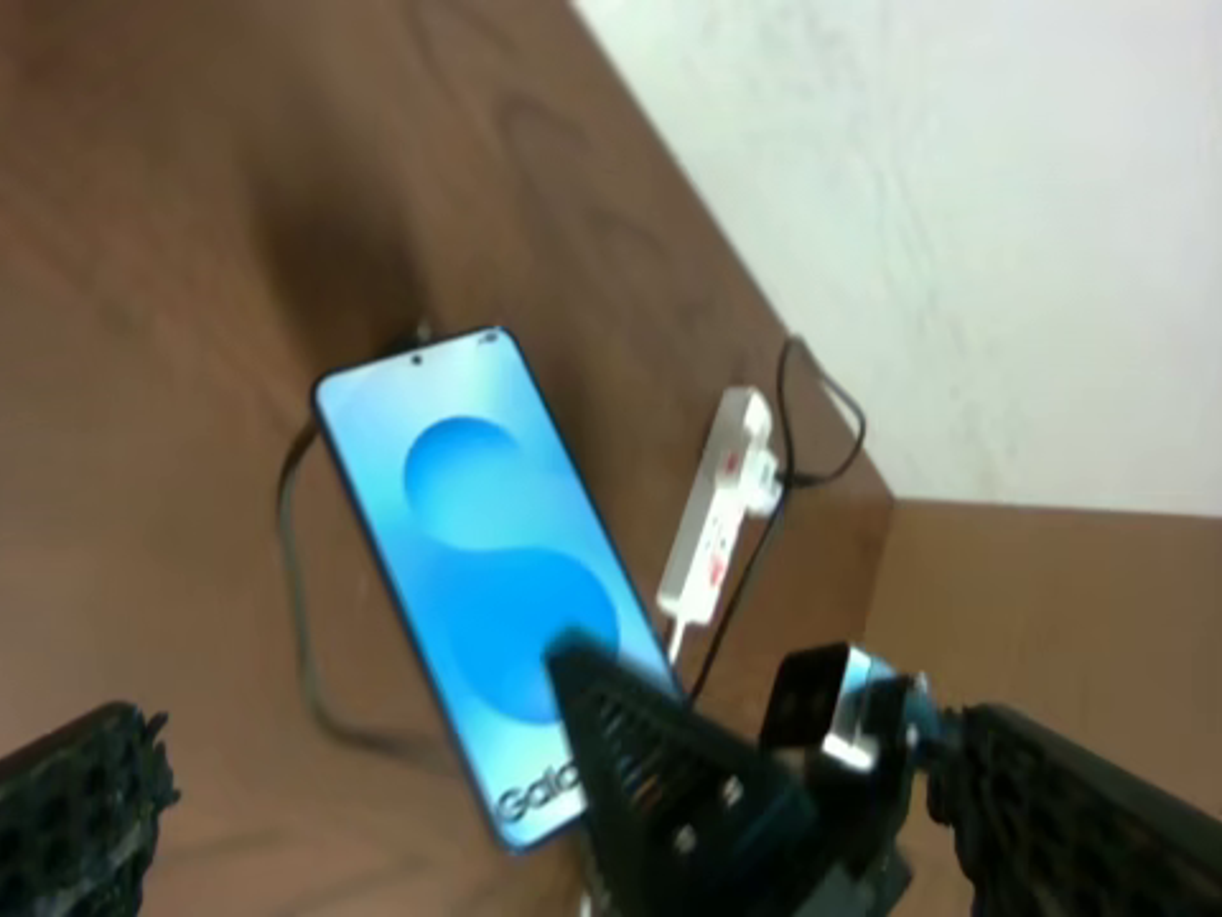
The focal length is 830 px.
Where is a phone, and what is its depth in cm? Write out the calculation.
Position in the image: (492, 546)
Edge pixels: (405, 621), (607, 535)
Apparent size = √((607 - 405)² + (621 - 535)²) = 220 px
Physical size ≈ 7.1 cm
Depth = focal length × physical size / apparent size = 830 × 7.1 / 220 = 26.8 cm
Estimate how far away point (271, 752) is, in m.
0.415
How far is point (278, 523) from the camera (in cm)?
40.9
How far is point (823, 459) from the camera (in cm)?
91.3
